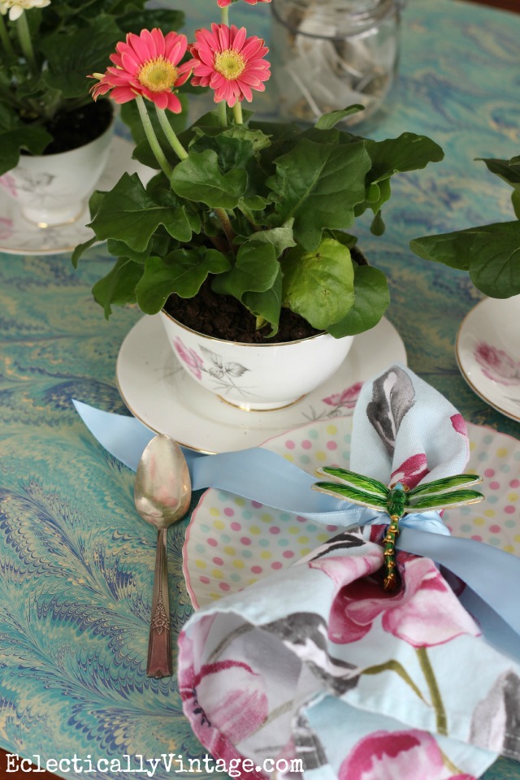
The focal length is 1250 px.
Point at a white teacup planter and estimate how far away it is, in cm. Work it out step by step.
Position in the image: (257, 365)
Edges: (175, 355), (335, 371)
Apparent size = √((335 - 175)² + (371 - 355)²) = 161 px
Actual size ≈ 8.0 cm
Distance from the camera = focal length · actual size / apparent size = 1250 · 8.0 / 161 = 62.1 cm
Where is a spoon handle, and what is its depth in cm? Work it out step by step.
Position in the image: (159, 616)
Edges: (159, 676), (162, 528)
Apparent size = √((162 - 159)² + (676 - 528)²) = 148 px
Actual size ≈ 6.6 cm
Distance from the camera = focal length · actual size / apparent size = 1250 · 6.6 / 148 = 55.7 cm
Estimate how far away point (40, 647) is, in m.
0.564
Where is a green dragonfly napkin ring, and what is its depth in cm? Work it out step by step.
Position in the image: (399, 502)
Edges: (313, 487), (480, 500)
Apparent size = √((480 - 313)² + (500 - 487)²) = 168 px
Actual size ≈ 7.3 cm
Distance from the camera = focal length · actual size / apparent size = 1250 · 7.3 / 168 = 54.3 cm
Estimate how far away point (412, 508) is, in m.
0.543
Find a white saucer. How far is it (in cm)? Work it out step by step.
Position in the image: (228, 422)
Edges: (121, 395), (404, 363)
Apparent size = √((404 - 121)² + (395 - 363)²) = 285 px
Actual size ≈ 15.2 cm
Distance from the camera = focal length · actual size / apparent size = 1250 · 15.2 / 285 = 66.7 cm
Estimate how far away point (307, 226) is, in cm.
58.6
